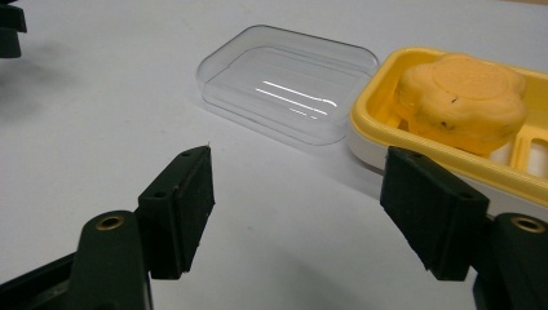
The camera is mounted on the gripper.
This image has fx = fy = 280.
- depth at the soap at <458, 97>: 0.140 metres
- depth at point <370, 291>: 0.129 metres
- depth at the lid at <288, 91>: 0.230 metres
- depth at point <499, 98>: 0.138 metres
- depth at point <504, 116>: 0.135 metres
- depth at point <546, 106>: 0.167 metres
